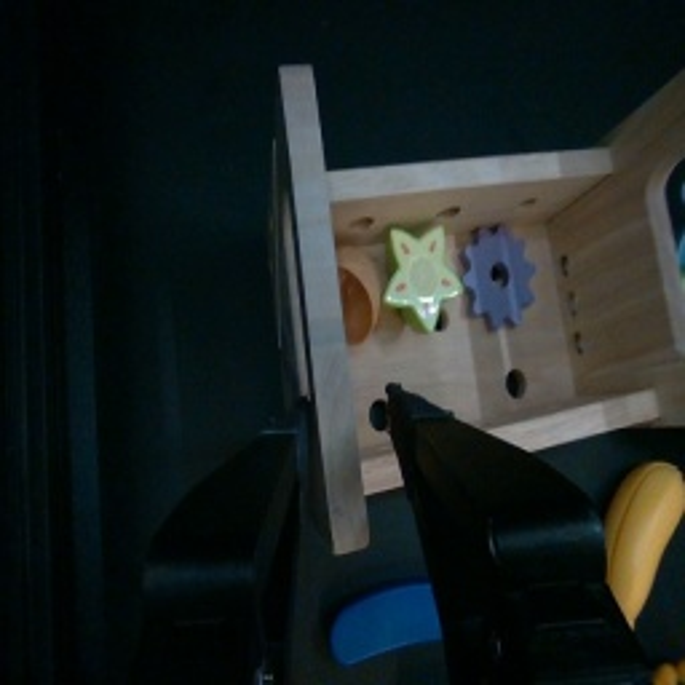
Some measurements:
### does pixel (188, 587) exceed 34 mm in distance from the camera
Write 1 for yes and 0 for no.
1

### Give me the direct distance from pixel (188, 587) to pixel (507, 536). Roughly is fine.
Roughly 54 mm.

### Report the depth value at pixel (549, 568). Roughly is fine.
Roughly 72 mm.

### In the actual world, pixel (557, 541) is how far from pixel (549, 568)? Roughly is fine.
Roughly 4 mm.

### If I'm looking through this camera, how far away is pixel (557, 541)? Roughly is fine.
Roughly 72 mm.

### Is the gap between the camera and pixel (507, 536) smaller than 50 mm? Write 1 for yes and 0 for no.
0

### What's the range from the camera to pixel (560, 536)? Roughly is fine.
Roughly 72 mm.

